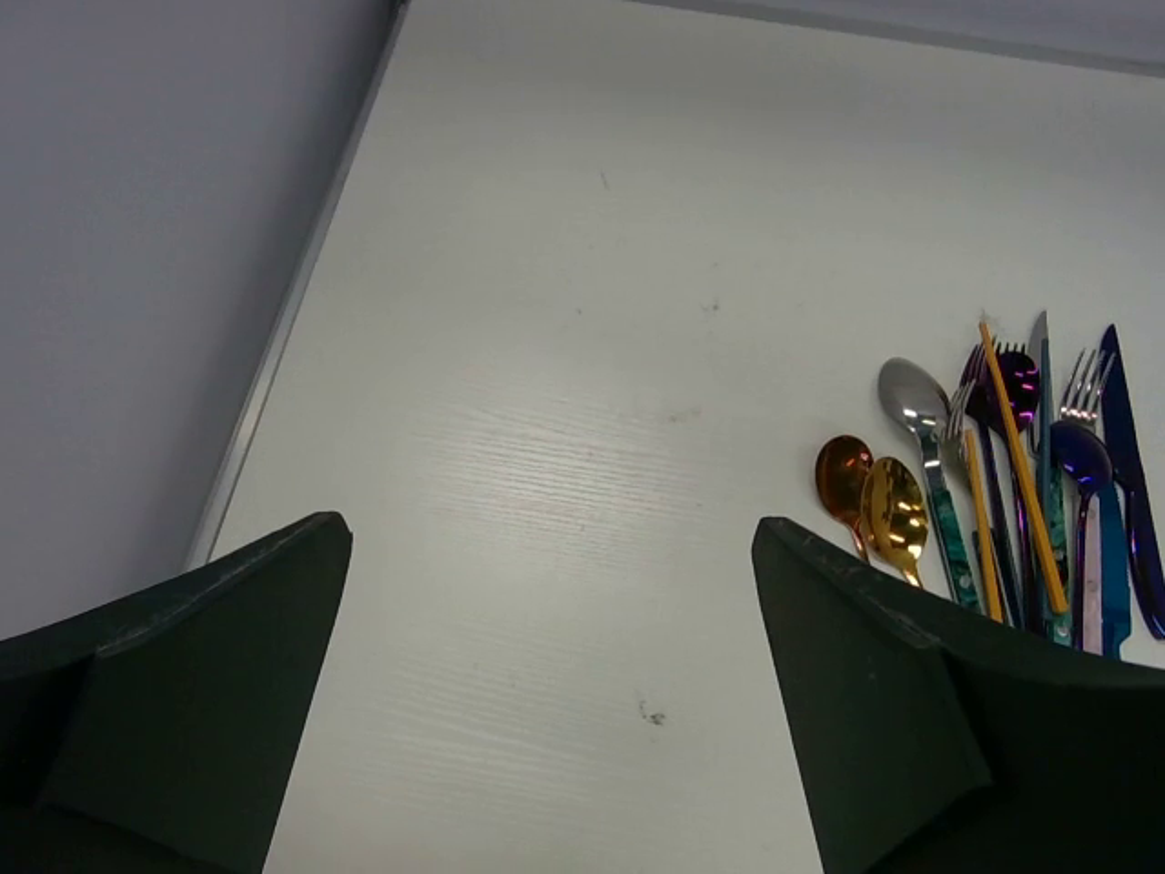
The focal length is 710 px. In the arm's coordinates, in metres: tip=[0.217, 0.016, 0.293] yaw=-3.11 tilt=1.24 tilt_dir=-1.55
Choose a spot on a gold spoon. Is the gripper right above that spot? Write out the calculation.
Gold spoon: at (896, 523)
Going straight down, the gripper lands at: (563, 649)
Error right in the image ~ 0.194 m
Error up in the image ~ 0.068 m
Image right, in the arm's axes = (cos(yaw), sin(yaw)) = (cos(-3.11), sin(-3.11)) = (-1.000, -0.032)
Image up, in the arm's axes = (-sin(yaw), cos(yaw)) = (0.032, -1.000)
Move = error right * image right + error up * image up = 0.194 * (-1.000, -0.032) + 0.068 * (0.032, -1.000) = (-0.192, -0.074) m
Target = tip + move = (0.217, 0.016) + (-0.192, -0.074) = (0.025, -0.058) m
Distance to move = sqrt((-0.192)**2 + (-0.074)**2) = 0.206 m
Lined up (within 0.02 m)? 0.206 >= 0.02, so no
